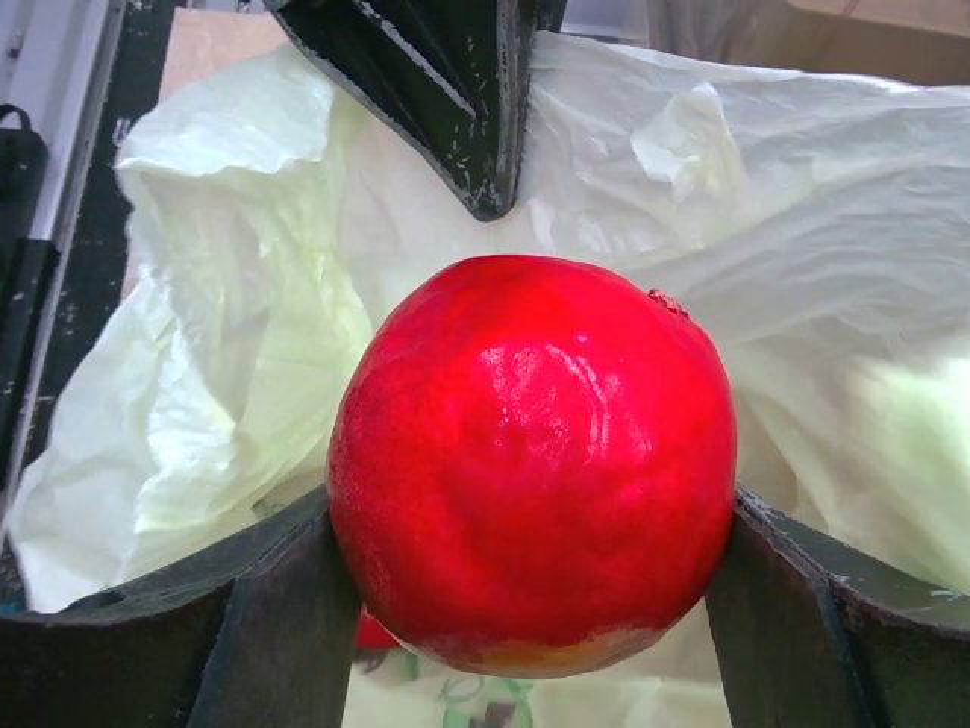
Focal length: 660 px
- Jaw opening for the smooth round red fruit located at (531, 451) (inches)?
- 2.6 inches
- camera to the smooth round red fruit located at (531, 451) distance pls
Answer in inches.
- 3.7 inches
